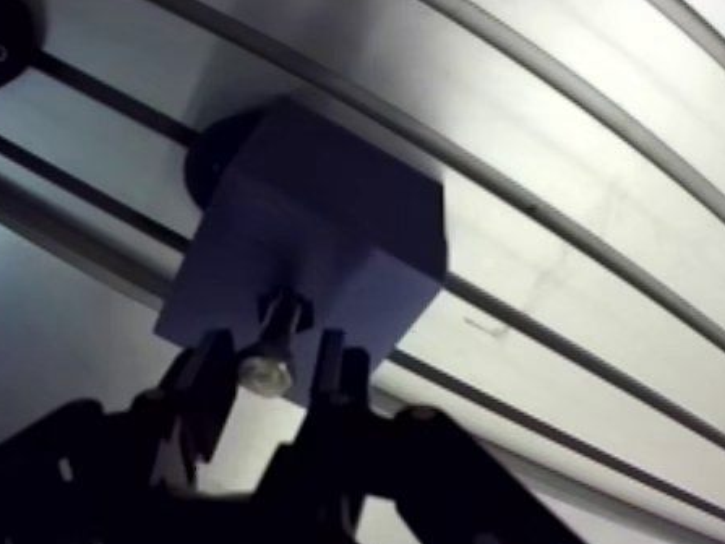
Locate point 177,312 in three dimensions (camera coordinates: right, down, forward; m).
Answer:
(-0.063, 0.013, 0.205)

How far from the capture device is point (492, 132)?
23.1cm

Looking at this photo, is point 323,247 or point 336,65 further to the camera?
point 336,65

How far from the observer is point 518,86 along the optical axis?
22.0cm

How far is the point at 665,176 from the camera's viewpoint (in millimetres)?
231

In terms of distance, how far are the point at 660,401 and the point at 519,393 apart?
0.084 metres

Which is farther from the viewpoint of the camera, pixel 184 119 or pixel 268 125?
pixel 184 119

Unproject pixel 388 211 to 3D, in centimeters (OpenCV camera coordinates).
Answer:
(0.8, -2.0, 20.4)

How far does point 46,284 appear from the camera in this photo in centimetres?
28.2

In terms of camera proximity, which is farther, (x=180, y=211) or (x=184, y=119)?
(x=180, y=211)

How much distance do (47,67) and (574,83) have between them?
0.221 m

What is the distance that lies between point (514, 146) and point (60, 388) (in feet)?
0.903

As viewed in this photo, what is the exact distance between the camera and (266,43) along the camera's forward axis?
0.227 meters

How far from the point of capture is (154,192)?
0.261 meters

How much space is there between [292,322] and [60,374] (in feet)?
0.670

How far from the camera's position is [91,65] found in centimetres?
23.1

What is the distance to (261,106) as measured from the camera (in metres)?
0.235

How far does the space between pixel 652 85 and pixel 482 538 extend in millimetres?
189

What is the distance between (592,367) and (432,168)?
0.442 ft

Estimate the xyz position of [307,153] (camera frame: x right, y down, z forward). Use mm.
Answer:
(-18, -39, 205)

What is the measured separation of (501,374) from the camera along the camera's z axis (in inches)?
11.67

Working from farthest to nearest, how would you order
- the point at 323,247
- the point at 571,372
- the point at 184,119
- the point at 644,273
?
the point at 571,372
the point at 644,273
the point at 184,119
the point at 323,247

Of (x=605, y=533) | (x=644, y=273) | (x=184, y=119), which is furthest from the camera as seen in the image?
(x=605, y=533)
